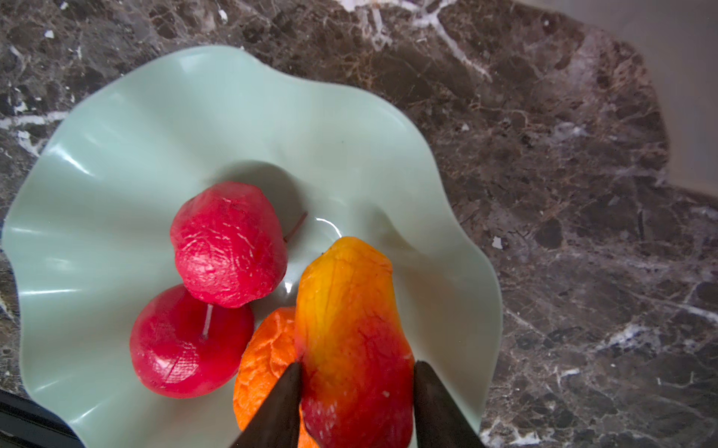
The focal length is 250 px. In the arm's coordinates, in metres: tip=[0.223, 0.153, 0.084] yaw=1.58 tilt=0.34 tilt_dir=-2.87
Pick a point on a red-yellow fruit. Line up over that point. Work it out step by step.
Red-yellow fruit: pixel (345, 302)
Where the gripper would land: (356, 372)
Error right in the image ≈ -0.004 m
Error up in the image ≈ 0.028 m
Image right, in the arm's axes = (cos(yaw), sin(yaw)) = (cos(1.58), sin(1.58)) = (-0.009, 1.000)
Image up, in the arm's axes = (-sin(yaw), cos(yaw)) = (-1.000, -0.009)
Move = error right × image right + error up × image up = -0.004 × (-0.009, 1.000) + 0.028 × (-1.000, -0.009) = (-0.028, -0.004) m
New position = tip + move = (0.223, 0.153) + (-0.028, -0.004) = (0.195, 0.149) m
Length of the move = √((-0.028)² + (-0.004)²) = 0.028 m
Lined up before moving (within 0.02 m)? 0.028 ≥ 0.02, so no
